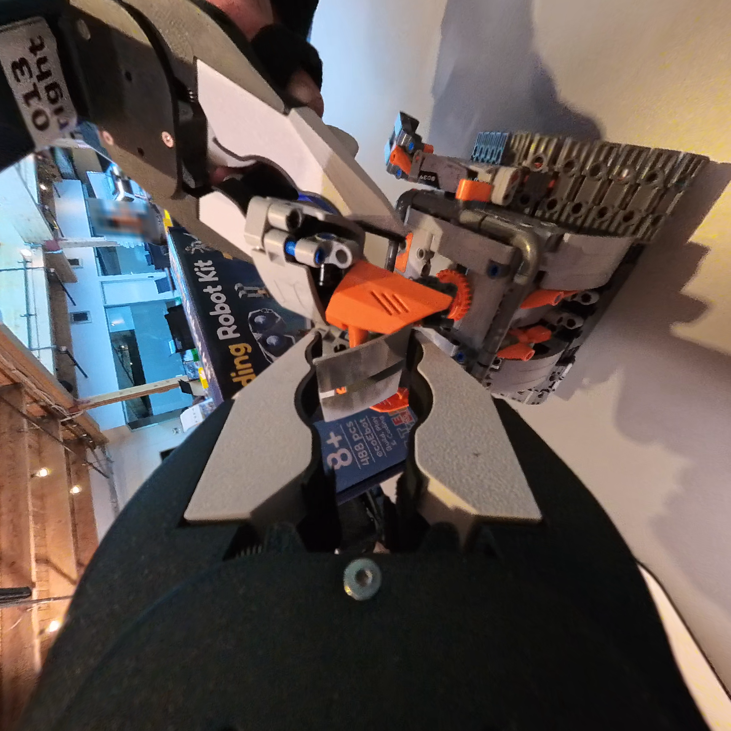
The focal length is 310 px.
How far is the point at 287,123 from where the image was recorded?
119 mm

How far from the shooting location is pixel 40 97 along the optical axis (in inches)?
4.93

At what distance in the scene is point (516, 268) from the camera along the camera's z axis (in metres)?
0.137

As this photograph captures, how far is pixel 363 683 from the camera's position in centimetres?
3.9

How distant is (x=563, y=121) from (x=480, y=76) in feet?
0.276

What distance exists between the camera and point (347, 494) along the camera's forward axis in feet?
0.781

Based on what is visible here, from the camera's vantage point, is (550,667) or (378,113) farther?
(378,113)

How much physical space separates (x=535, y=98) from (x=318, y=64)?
16.2 centimetres

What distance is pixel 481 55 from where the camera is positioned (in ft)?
0.764

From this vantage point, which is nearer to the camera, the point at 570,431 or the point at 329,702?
the point at 329,702

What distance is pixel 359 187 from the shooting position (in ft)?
0.423

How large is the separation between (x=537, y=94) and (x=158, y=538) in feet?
1.007

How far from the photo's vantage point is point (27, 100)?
12.1cm

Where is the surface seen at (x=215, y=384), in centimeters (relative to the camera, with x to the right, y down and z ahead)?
(-12.7, 1.6, 25.9)

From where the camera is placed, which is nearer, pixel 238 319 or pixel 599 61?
pixel 599 61

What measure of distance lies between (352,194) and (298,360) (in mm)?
75

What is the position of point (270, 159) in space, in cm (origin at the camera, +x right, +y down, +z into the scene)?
(-4.0, -8.8, 13.1)
